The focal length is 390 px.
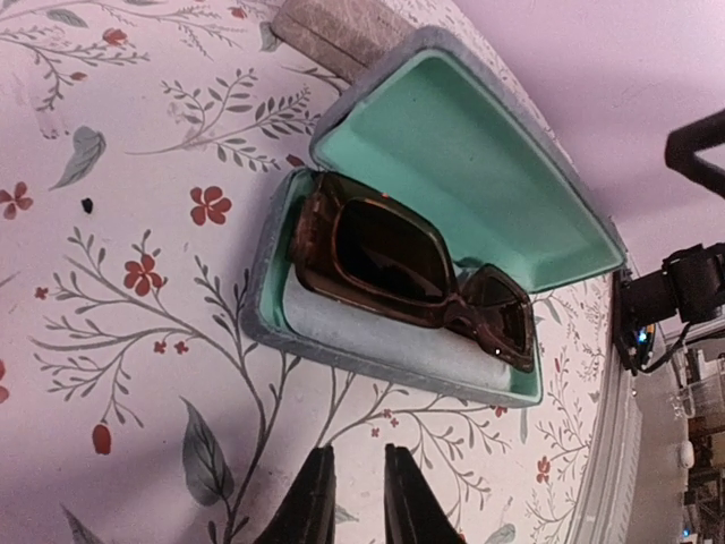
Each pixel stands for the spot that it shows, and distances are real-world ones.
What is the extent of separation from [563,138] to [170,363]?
24.54 inches

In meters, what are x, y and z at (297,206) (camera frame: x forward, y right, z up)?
(0.125, -0.020, 0.020)

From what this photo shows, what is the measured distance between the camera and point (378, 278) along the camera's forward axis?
0.130 metres

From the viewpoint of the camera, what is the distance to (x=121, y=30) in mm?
126

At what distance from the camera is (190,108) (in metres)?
0.137

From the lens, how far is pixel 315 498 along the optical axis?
6.8cm

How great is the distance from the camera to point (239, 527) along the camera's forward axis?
9.3 cm

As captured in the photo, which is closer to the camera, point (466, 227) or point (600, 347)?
point (466, 227)

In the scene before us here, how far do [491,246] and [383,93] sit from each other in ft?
0.329

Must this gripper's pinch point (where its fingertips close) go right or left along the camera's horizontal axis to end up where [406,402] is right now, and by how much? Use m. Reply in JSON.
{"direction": "right", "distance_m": 0.019}

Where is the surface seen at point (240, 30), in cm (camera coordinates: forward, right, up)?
(17.2, -6.3, 12.5)

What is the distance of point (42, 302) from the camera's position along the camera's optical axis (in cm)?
8.2

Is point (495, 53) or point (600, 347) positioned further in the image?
point (495, 53)

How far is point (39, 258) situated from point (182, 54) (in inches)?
4.33

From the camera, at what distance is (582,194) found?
0.438 feet

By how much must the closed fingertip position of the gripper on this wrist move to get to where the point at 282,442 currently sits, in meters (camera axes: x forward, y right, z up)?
(0.019, -0.025, -0.004)

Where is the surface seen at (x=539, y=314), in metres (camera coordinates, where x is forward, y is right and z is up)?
(0.252, 0.128, -0.034)

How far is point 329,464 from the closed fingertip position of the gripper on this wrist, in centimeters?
1.5

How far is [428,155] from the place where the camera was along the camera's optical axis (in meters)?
0.145

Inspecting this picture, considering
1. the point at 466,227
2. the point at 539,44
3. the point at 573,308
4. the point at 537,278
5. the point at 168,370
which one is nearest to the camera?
the point at 168,370

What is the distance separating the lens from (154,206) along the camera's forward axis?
11.5 centimetres

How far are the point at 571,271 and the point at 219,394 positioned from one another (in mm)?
178

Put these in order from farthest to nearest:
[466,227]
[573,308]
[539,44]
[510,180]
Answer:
[539,44]
[573,308]
[466,227]
[510,180]

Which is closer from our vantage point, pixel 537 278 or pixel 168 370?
pixel 168 370

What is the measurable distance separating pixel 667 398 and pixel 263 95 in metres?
0.726

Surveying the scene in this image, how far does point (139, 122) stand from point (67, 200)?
0.138 ft

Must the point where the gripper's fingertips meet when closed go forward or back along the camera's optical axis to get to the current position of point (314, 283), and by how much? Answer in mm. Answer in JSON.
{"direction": "forward", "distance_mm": 23}
